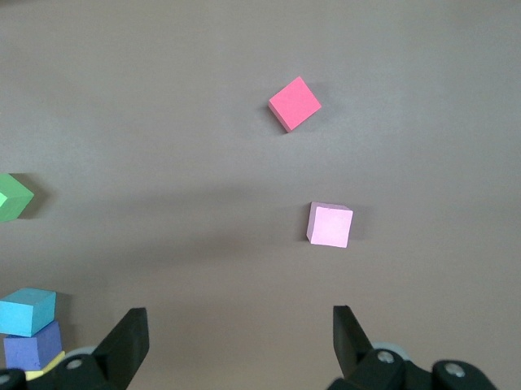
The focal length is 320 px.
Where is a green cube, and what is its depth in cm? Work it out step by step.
Pixel: (12, 197)
Opposite edges: (17, 179), (17, 218)
Apparent size = 218 − 179 = 39 px
Physical size ≈ 7.0 cm
Distance from the camera = focal length × physical size ÷ apparent size = 320 × 7.0 ÷ 39 = 57.4 cm
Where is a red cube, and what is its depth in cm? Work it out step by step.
Pixel: (294, 104)
Opposite edges: (276, 117), (311, 91)
Apparent size = √((311 − 276)² + (117 − 91)²) = 44 px
Physical size ≈ 6.7 cm
Distance from the camera = focal length × physical size ÷ apparent size = 320 × 6.7 ÷ 44 = 48.7 cm
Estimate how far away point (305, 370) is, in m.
0.609
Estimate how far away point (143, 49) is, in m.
0.540
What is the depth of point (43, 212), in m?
0.580
